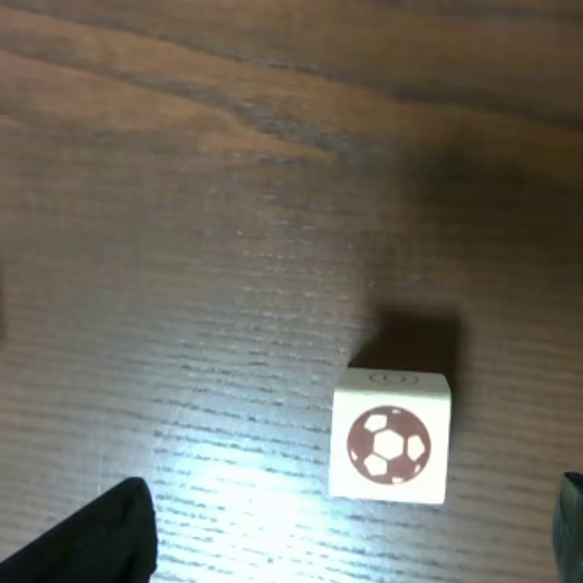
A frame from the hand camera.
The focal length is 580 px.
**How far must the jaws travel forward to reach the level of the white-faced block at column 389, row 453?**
5 centimetres.

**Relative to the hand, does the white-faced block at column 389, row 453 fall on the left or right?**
Right.

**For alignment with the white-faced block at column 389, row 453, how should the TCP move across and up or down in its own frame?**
Right by 1 centimetre, down by 2 centimetres.

